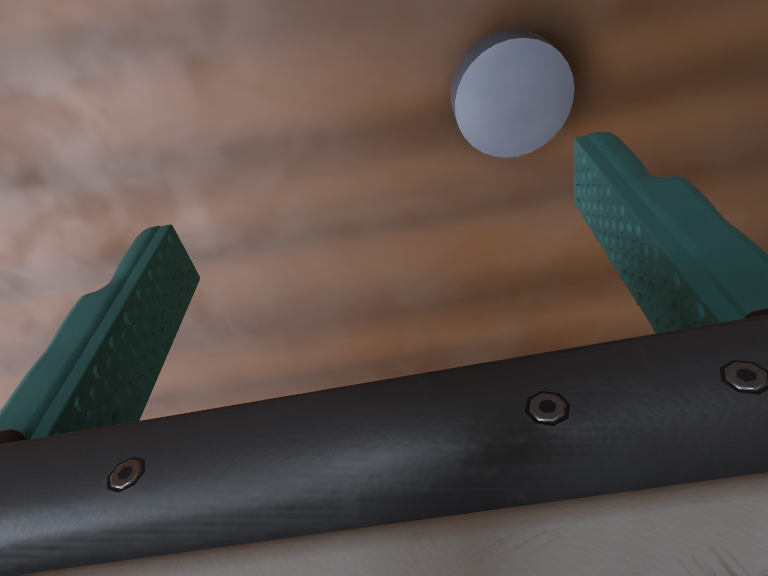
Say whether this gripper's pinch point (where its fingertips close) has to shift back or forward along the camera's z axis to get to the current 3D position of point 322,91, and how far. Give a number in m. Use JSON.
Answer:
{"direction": "forward", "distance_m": 0.059}

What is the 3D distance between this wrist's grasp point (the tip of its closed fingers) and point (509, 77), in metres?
0.082

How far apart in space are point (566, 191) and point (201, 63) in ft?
0.523

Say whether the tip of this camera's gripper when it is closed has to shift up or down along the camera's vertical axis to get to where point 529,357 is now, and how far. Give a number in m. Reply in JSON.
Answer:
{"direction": "down", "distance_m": 0.030}

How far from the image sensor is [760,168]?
232 millimetres

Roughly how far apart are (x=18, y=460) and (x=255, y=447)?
3.4 centimetres

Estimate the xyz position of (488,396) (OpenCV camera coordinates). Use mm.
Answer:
(12, 13, 62)

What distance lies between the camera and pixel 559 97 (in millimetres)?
196

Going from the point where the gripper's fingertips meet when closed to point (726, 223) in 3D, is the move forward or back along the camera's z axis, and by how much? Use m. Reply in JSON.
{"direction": "back", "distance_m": 0.053}

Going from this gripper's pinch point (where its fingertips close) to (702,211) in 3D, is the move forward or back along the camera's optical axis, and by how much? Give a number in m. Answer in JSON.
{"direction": "back", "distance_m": 0.050}

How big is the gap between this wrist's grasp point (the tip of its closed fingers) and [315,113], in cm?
8.4

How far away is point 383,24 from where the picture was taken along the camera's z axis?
19.6cm

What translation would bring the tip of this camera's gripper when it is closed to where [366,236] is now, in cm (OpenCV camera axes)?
(-0.5, -0.3, 9.9)

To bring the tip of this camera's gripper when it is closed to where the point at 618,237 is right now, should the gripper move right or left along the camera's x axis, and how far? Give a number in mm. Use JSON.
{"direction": "right", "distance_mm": 55}

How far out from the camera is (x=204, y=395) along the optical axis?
12.37 inches

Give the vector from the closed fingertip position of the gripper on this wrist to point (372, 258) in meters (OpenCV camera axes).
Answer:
(-0.002, 0.007, 0.107)

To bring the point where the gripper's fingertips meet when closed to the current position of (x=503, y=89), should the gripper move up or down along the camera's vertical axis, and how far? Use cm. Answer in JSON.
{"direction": "up", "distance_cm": 5.0}

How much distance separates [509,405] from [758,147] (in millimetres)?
231

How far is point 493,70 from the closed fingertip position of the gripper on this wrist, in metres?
0.080

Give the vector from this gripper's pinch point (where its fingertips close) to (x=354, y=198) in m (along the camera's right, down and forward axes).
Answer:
(-0.010, -0.019, 0.087)
